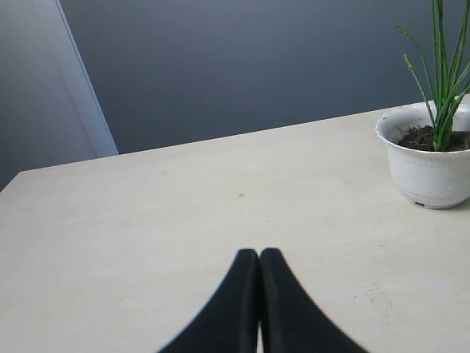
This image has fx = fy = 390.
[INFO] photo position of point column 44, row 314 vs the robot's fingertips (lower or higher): lower
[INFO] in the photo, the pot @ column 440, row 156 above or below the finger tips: above
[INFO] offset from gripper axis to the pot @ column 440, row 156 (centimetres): right 19.2, then down 5.6
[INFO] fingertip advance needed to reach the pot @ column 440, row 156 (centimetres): 29.2
